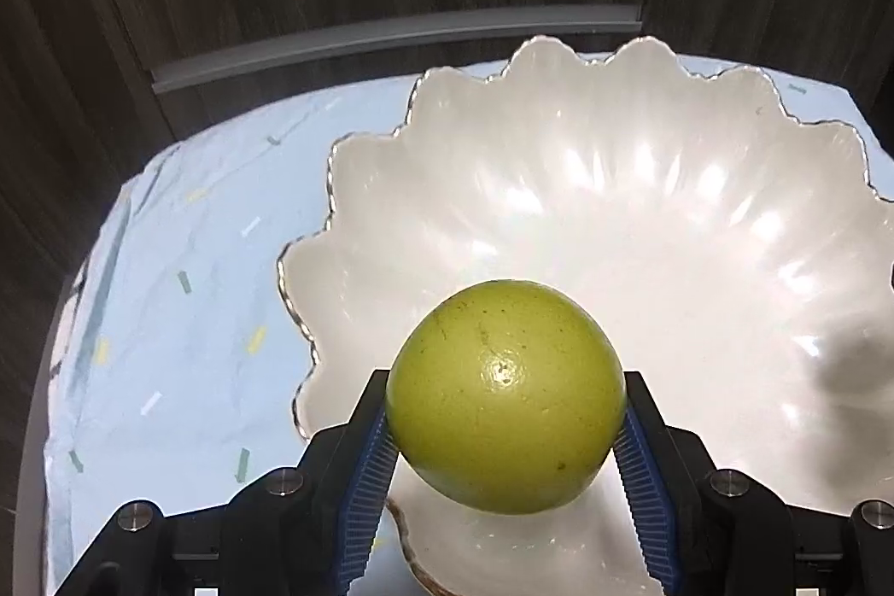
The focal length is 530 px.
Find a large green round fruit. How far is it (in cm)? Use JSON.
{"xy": [504, 396], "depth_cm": 8.3}
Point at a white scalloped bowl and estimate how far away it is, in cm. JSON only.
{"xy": [682, 216], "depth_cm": 27.6}
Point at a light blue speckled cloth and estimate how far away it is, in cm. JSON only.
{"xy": [169, 285], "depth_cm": 24.5}
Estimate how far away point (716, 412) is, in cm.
21.1
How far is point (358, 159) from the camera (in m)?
0.220
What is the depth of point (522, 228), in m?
0.268
